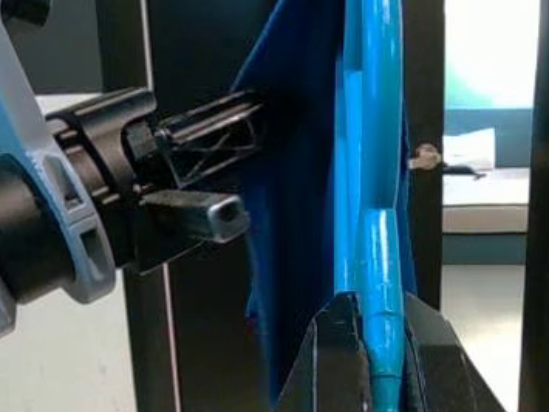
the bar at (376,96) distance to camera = 3.5 inches.
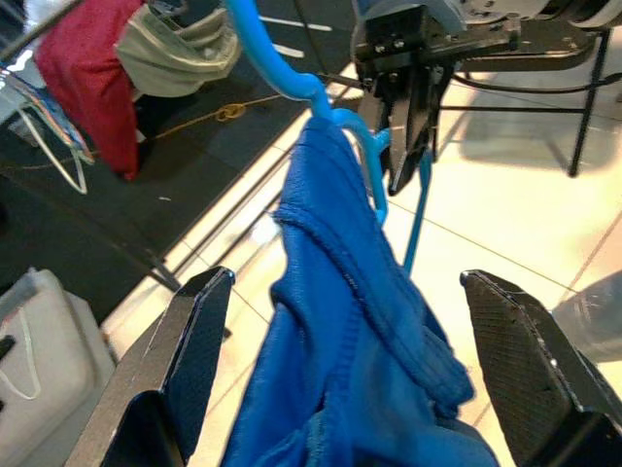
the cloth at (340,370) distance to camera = 4.4 inches.
